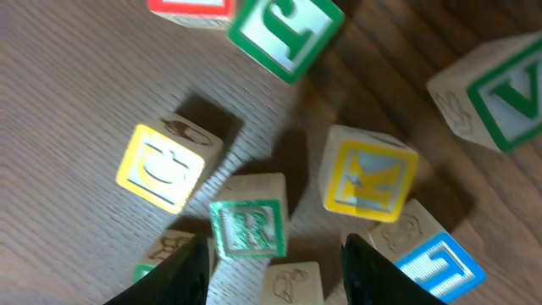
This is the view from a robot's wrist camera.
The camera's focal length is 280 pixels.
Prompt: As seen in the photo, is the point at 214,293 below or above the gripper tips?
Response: In the photo, the point at 214,293 is below the gripper tips.

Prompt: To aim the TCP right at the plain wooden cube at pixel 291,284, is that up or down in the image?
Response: The gripper should go down.

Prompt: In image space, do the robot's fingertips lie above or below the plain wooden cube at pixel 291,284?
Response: The robot's fingertips appear above the plain wooden cube at pixel 291,284 in the camera image.

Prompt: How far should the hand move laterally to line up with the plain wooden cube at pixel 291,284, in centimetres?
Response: Probably 1 centimetre to the right.

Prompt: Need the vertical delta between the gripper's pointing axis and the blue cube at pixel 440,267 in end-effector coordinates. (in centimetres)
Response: Nudge it 2 centimetres down.

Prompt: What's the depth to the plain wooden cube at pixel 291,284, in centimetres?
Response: Roughly 14 centimetres from the viewpoint.

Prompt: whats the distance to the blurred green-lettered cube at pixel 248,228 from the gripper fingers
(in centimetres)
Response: approx 2 centimetres

